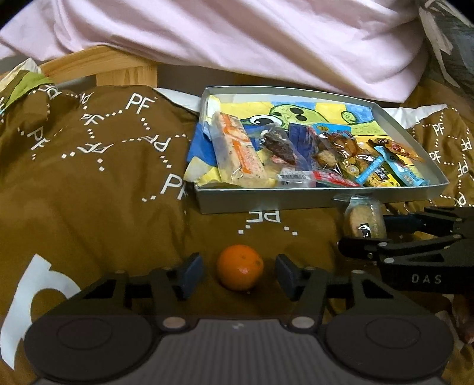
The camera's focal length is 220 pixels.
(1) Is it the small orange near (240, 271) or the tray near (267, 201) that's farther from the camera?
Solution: The tray
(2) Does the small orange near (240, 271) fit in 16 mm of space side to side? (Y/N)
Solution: N
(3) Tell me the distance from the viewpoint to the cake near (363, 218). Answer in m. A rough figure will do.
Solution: Approximately 0.18 m
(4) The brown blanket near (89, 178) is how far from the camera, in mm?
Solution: Approximately 154 mm
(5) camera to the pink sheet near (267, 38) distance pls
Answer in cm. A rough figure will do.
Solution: Approximately 29 cm
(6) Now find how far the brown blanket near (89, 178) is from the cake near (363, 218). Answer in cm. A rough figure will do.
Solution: Approximately 25 cm
